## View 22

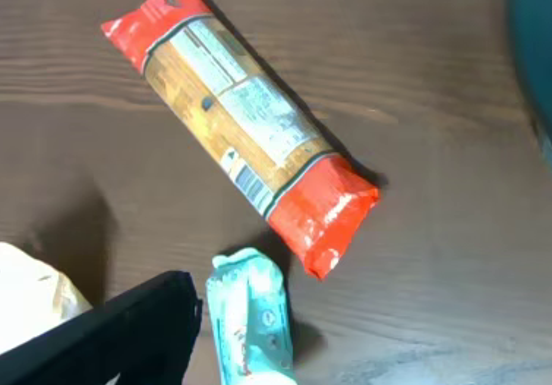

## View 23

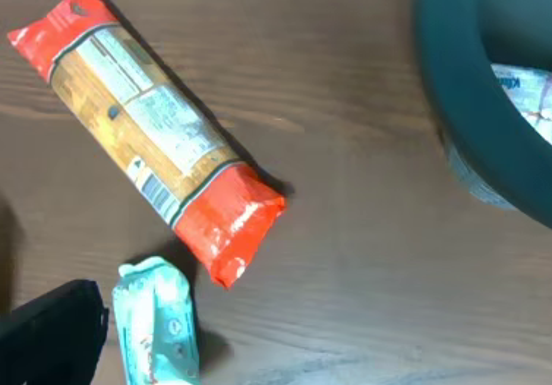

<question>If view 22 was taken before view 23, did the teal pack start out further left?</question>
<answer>no</answer>
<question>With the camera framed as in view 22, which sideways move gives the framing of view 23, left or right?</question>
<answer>right</answer>
